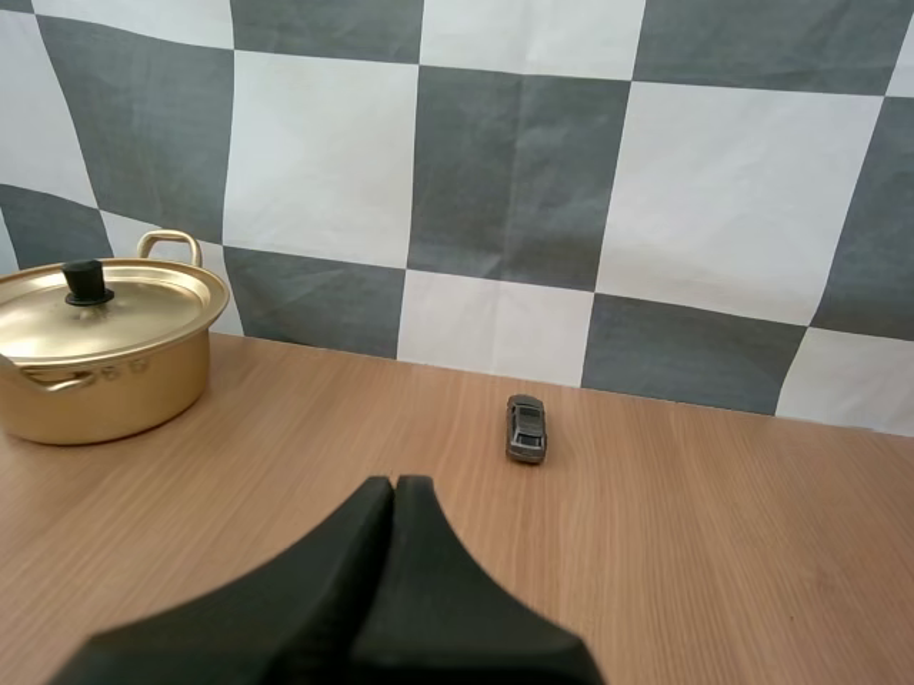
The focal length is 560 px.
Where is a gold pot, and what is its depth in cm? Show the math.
Pixel: (106, 336)
Opposite edges: (85, 262), (136, 431)
Size in the image = sqrt((136 - 85)^2 + (431 - 262)^2) = 177 px
Physical size: about 11.5 cm
Depth = focal length * physical size / size in the image = 560 * 11.5 / 177 = 36.4 cm
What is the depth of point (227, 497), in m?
0.318
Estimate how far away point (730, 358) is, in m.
0.434
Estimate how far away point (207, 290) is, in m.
0.407
